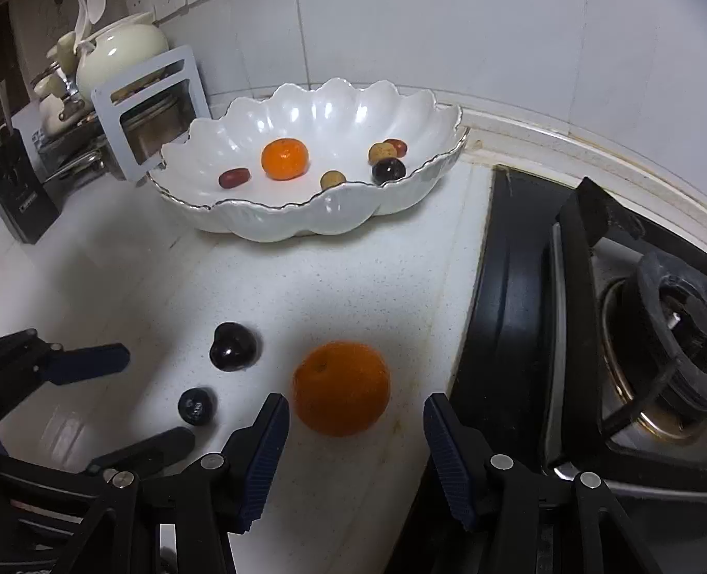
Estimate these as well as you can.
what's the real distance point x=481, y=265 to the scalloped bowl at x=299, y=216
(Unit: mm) About 130 millimeters.
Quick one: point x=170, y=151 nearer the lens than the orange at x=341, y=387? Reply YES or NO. NO
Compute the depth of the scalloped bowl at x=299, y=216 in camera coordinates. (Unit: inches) 7.1 inches.
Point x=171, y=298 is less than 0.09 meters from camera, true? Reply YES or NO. NO
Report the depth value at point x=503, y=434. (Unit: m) It's about 0.135 meters away.
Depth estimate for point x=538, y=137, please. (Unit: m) It's roughly 0.298 meters from the lens.
